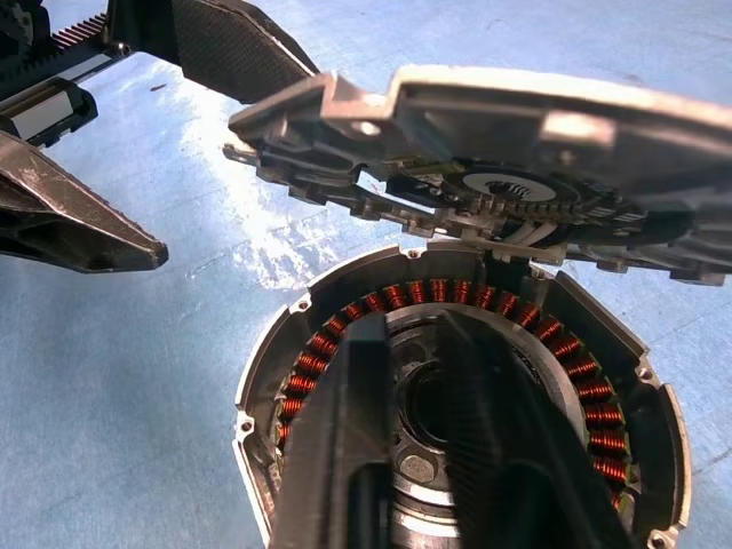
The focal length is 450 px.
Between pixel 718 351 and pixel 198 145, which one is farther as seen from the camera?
pixel 198 145

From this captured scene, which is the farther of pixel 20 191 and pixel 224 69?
pixel 224 69

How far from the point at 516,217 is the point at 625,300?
8.3cm

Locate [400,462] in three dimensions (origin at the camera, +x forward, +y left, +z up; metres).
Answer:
(0.093, -0.008, -0.039)

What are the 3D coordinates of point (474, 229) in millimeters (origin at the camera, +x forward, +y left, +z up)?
(106, -27, 11)

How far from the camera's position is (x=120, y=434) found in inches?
5.46

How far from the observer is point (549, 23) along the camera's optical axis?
10.80 inches

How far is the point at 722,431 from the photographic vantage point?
123 millimetres

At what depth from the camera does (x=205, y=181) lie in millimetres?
214

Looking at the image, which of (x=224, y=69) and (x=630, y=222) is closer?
(x=630, y=222)

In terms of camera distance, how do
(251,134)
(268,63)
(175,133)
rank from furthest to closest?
(175,133)
(268,63)
(251,134)

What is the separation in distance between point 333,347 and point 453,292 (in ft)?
0.12

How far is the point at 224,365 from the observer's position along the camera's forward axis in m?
0.15

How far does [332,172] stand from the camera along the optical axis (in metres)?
0.08

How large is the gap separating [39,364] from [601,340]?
0.18 m

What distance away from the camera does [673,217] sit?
6.4 centimetres

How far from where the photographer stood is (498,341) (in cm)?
8.1

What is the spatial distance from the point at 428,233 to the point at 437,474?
2.29 inches

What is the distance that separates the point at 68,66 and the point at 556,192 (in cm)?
13.6

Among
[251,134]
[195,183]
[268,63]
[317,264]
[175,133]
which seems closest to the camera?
[251,134]

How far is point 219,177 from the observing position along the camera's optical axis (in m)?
0.21

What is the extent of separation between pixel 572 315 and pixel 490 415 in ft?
0.20

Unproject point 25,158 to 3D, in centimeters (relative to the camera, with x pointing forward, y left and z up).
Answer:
(8.2, 6.1, 2.1)
